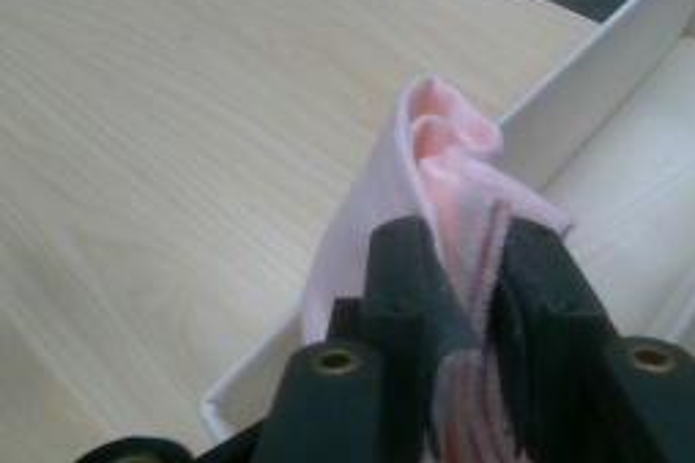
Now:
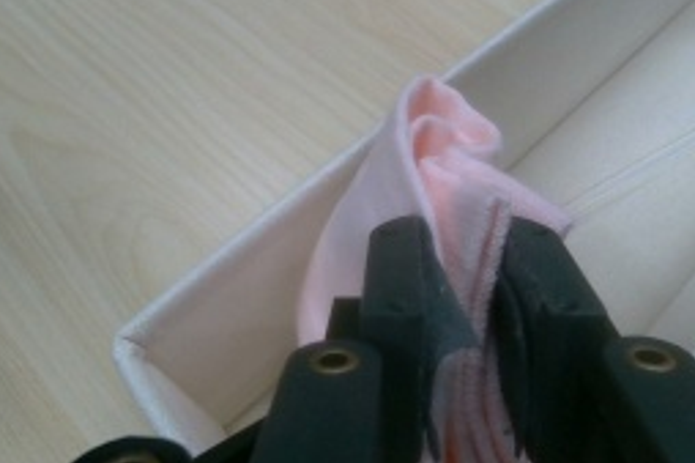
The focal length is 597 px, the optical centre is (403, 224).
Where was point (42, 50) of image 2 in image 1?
[94, 162]
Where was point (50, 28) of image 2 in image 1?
[100, 143]
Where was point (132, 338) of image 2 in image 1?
[213, 401]
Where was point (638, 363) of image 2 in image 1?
on the gripper
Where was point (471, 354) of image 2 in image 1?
moved
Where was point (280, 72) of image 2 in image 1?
[297, 167]
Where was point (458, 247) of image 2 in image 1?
moved
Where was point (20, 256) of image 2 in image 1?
[89, 341]
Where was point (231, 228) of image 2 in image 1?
[265, 305]
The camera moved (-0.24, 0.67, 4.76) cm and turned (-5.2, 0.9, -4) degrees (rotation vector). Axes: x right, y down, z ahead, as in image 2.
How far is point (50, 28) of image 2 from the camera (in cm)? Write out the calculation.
Same point in image 1: (100, 143)
Lens distortion: small
Without the rotation = (100, 143) rotated by (5.2, -0.9, 4) degrees = (91, 64)
Parallax in x = 91 − 50 = 41 px
Pixels from centre = 91 − 403 = -312 px
Depth = (focal length × move right − pixels from centre × move ahead) / parallax = (597 × (-0.24) − (-312) × 4.76) / 41 = (-143.28 − (-1485.12)) / 41 = 1341.84 / 41 = 32.7 cm
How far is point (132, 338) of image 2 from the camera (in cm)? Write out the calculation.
Same point in image 1: (213, 401)
Lens distortion: small
Without the rotation = (213, 401) rotated by (5.2, -0.9, 4) degrees = (197, 331)
Parallax in x = 197 − 132 = 65 px
Pixels from centre = 197 − 403 = -206 px
Depth = (focal length × move right − pixels from centre × move ahead) / parallax = (597 × (-0.24) − (-206) × 4.76) / 65 = (-143.28 − (-980.56)) / 65 = 837.28 / 65 = 12.9 cm
